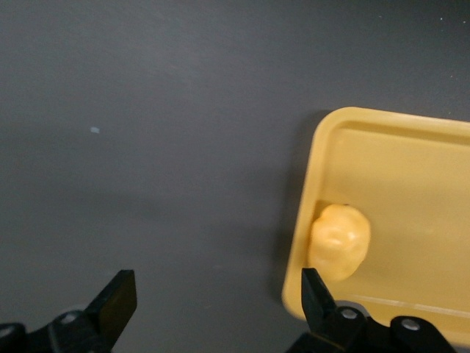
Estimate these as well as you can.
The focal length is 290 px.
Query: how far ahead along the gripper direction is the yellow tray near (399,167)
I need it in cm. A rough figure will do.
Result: 16 centimetres
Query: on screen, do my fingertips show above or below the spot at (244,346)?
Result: Above
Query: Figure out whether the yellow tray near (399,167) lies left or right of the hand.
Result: Right
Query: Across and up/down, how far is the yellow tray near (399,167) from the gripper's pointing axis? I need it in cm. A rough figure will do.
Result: Right: 19 centimetres and up: 6 centimetres
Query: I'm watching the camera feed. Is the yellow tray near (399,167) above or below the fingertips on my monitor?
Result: Above
